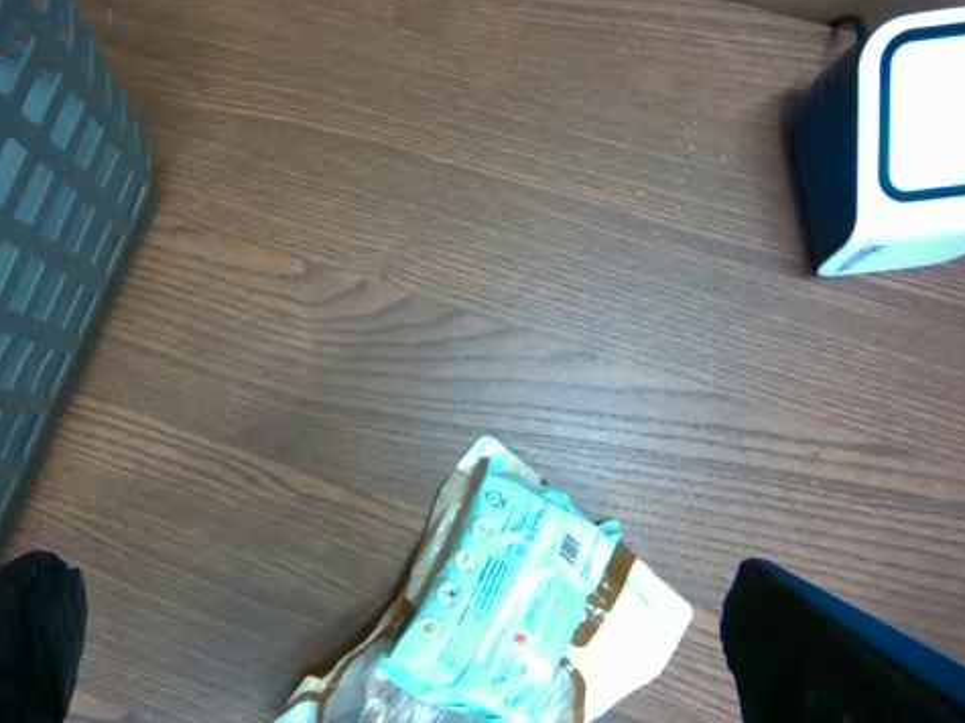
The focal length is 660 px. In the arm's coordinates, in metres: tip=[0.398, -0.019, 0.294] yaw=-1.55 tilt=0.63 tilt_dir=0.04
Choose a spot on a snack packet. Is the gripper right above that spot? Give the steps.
Snack packet: at (535, 622)
Spot straight below the gripper: (395, 505)
Error right in the picture ≈ 0.071 m
Error up in the picture ≈ -0.056 m
Picture right, in the arm's axes = (cos(yaw), sin(yaw)) = (cos(-1.55), sin(-1.55)) = (0.021, -1.000)
Picture up, in the arm's axes = (-sin(yaw), cos(yaw)) = (1.000, 0.021)
Move = error right × picture right + error up × picture up = 0.071 × (0.021, -1.000) + (-0.056) × (1.000, 0.021) = (-0.055, -0.072) m
Target = tip + move = (0.398, -0.019) + (-0.055, -0.072) = (0.343, -0.091) m
Distance to move = √((-0.055)² + (-0.072)²) = 0.091 m
Lined up (within 0.02 m)? 0.091 ≥ 0.02, so no
